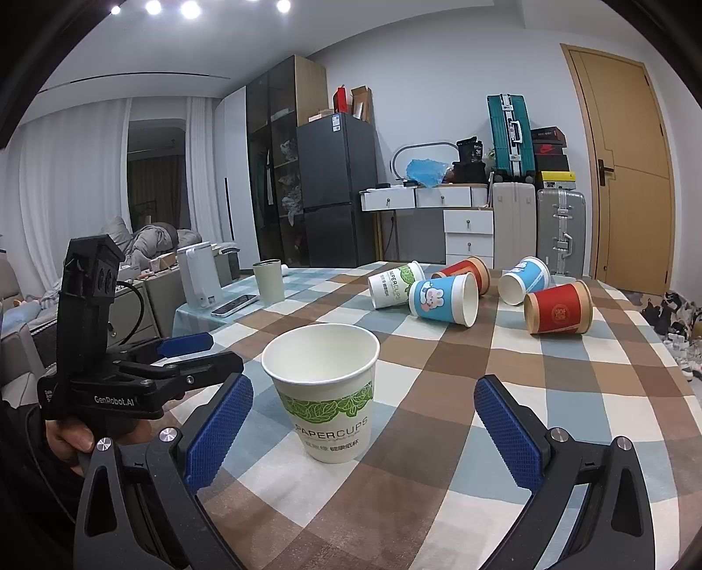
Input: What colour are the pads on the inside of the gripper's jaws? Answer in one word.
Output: Blue
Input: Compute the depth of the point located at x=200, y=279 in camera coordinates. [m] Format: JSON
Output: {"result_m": 0.83}
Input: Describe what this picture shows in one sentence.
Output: A hand-held gripper is positioned around an upright paper cup on a table with a checked cloth, with more paper cups lying on their sides behind it and a room with suitcases and furniture in the background.
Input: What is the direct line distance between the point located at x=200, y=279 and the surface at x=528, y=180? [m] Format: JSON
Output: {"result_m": 1.92}
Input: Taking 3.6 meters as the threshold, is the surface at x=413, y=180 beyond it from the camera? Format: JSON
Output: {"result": false}
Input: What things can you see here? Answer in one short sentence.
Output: I can see paper cups, a checked tablecloth, gripper jaws, a phone, suitcases, a fridge, drawers and a door.
